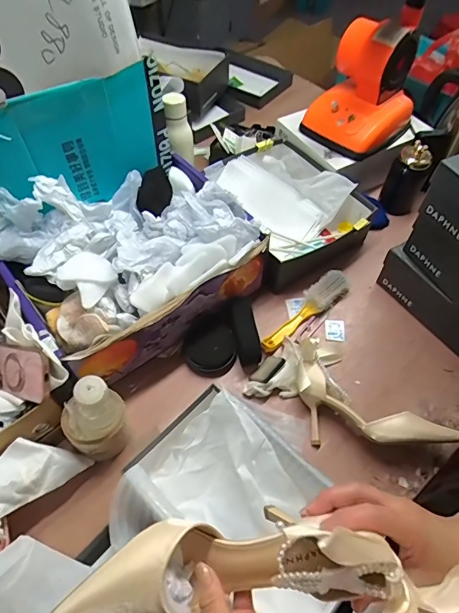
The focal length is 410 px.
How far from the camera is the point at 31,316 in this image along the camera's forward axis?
616 millimetres

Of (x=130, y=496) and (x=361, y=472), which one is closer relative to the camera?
(x=130, y=496)

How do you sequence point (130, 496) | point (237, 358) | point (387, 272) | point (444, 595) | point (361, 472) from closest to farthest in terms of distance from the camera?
point (444, 595) → point (130, 496) → point (361, 472) → point (237, 358) → point (387, 272)

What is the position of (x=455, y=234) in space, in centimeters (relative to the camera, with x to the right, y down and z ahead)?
(34.8, -11.1, 63.3)

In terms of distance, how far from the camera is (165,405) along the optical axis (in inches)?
27.14

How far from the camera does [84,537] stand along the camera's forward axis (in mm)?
594

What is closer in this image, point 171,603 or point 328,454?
point 171,603

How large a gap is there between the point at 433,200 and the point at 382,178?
36.6 centimetres

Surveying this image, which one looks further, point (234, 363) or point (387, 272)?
point (387, 272)

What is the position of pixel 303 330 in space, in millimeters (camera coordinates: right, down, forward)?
(141, 45, 787)

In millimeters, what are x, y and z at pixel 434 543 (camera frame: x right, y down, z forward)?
(165, 191, 331)

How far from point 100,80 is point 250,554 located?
65.1 centimetres

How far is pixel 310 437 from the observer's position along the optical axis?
661mm

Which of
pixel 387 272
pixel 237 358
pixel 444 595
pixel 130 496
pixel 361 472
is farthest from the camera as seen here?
pixel 387 272

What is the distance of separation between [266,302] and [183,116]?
0.402 metres

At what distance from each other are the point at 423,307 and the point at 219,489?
491 millimetres

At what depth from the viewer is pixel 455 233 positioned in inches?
25.00

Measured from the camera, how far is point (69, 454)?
603 mm

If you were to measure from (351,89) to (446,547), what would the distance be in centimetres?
86.9

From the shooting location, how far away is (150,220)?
706mm

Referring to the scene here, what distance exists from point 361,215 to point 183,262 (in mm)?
384

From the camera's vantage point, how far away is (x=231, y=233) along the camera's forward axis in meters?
0.678

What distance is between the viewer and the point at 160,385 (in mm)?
705
